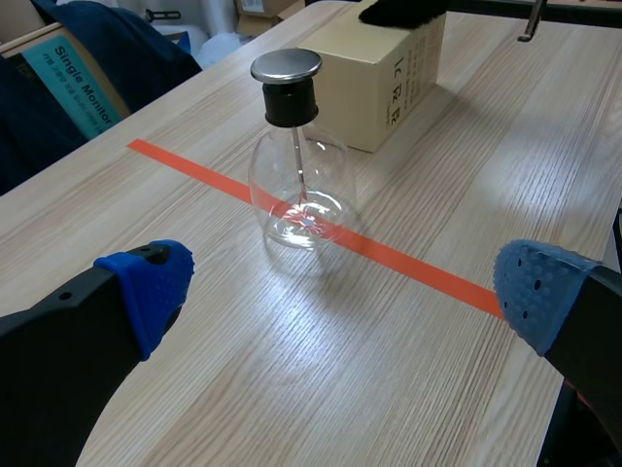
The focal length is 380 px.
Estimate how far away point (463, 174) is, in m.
0.389
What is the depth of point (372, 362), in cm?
27.3
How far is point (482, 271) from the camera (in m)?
0.311
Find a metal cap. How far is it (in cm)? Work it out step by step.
Position in the image: (288, 65)
Endpoints: (251, 66), (321, 66)
Size in pixels = 321 − 251 = 70 px
Physical size ≈ 4.7 cm
Distance from the camera = focal length × physical size ÷ size in pixels = 380 × 4.7 ÷ 70 = 25.5 cm
